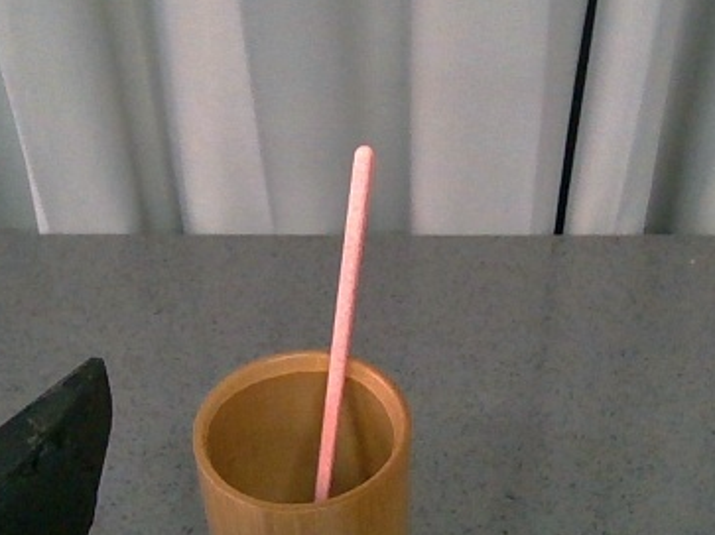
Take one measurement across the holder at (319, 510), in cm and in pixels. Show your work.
Actual size ≈ 7.5 cm
Endpoints: (205, 510), (406, 510)
Size in pixels = 406 - 205 = 201 px
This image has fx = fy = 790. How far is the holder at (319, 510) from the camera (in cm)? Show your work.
Depth = focal length · actual size / size in pixels = 790 · 7.5 / 201 = 29.5 cm
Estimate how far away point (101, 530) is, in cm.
40.7
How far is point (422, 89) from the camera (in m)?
0.604
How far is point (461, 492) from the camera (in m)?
0.426
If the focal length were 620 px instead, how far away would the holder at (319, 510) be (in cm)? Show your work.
Depth = focal length · actual size / size in pixels = 620 · 7.5 / 201 = 23.1 cm
